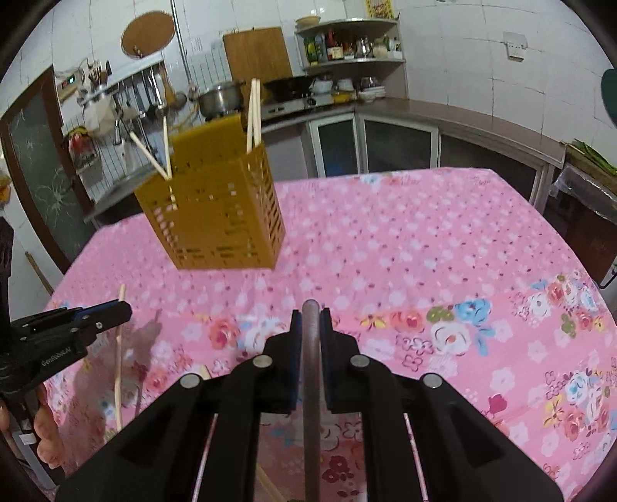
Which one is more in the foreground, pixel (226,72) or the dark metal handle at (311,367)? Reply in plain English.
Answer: The dark metal handle at (311,367), by the look of it.
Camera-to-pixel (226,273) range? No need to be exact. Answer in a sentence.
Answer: It's about 275 mm away.
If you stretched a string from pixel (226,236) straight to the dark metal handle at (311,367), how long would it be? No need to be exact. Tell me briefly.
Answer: ~183 mm
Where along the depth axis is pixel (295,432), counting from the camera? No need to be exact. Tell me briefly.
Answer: Looks like 136 mm.
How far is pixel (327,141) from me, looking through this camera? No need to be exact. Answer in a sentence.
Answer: Pixel (327,141) sits about 1205 mm away.
